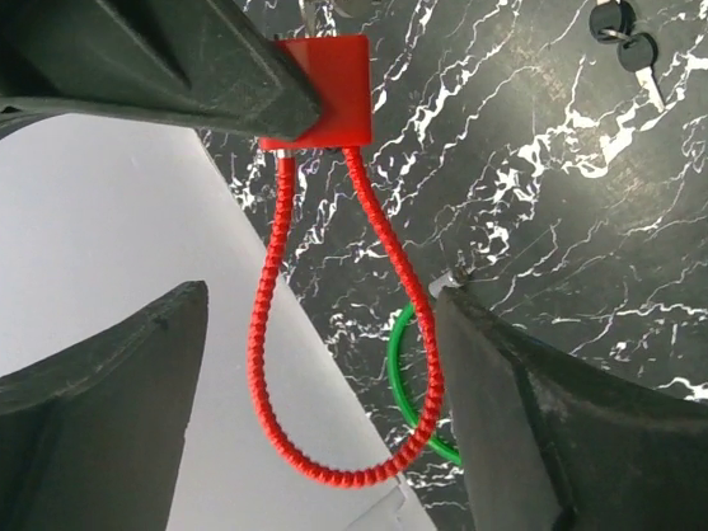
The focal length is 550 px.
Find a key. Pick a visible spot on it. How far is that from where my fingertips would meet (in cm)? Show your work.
Where the fingertips would meet: pixel (318, 296), depth: about 14.9 cm
Key: pixel (638, 51), depth: about 36.4 cm
Forward = object depth - fingertip depth = 36.4 - 14.9 = 21.5 cm
Right of the fingertips: about 21.1 cm
Down from the fingertips: about -13.8 cm
Straight-line distance = sqrt(forward^2 + right^2 + down^2) = sqrt(21.5^2 + 21.1^2 + (-13.8)^2) = 33.1 cm
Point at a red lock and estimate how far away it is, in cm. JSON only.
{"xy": [331, 57], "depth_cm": 15.2}
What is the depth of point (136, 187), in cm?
85.2
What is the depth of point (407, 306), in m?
0.628
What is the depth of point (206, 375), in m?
0.750
